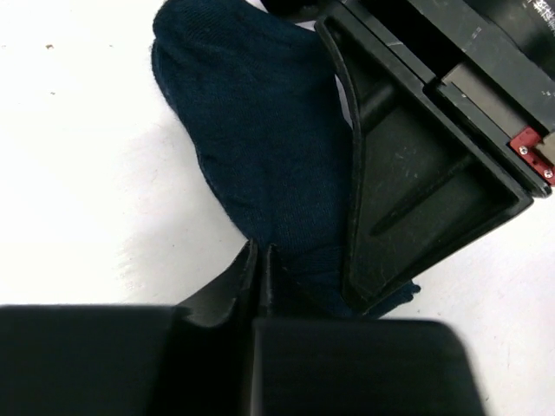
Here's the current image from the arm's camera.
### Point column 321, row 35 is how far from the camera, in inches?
5.1

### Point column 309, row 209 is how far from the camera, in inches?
6.5

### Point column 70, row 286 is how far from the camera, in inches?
5.1

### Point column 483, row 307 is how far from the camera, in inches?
7.5

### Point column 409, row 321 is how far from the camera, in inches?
1.3

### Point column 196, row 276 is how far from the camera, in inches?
5.7

